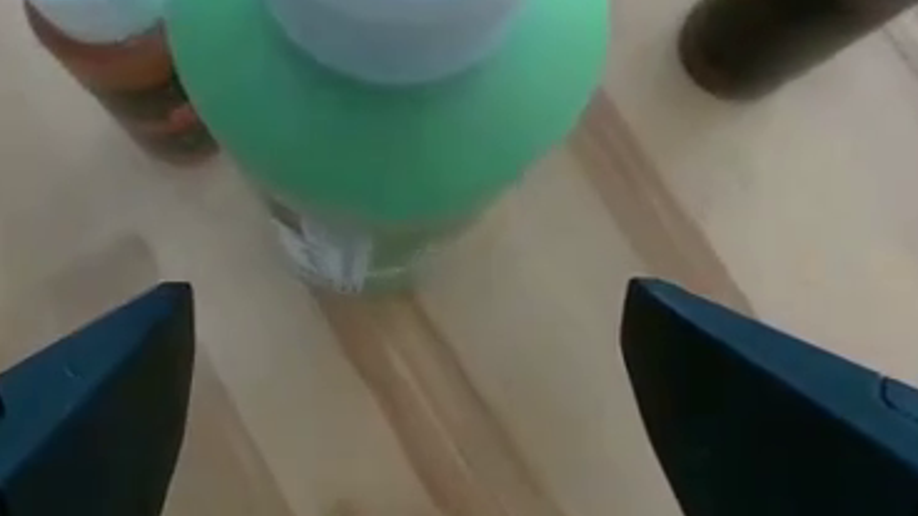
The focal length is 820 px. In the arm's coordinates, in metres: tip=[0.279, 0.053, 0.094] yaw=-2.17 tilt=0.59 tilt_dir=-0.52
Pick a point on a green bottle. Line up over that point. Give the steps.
Green bottle: at (387, 3)
Going straight down, the gripper lands at: (414, 343)
Gap right in the image ≈ -0.005 m
Gap up in the image ≈ 0.020 m
Image right, in the arm's axes = (cos(yaw), sin(yaw)) = (cos(-2.17), sin(-2.17)) = (-0.564, -0.826)
Image up, in the arm's axes = (-sin(yaw), cos(yaw)) = (0.826, -0.564)
Move = gap right × image right + gap up × image up = -0.005 × (-0.564, -0.826) + 0.020 × (0.826, -0.564) = (0.019, -0.007) m
Target = tip + move = (0.279, 0.053) + (0.019, -0.007) = (0.298, 0.046) m
Length of the move = √(0.019² + (-0.007)²) = 0.02025 m
Lined up before moving (within 0.02 m)? 0.02025 ≥ 0.02, so no
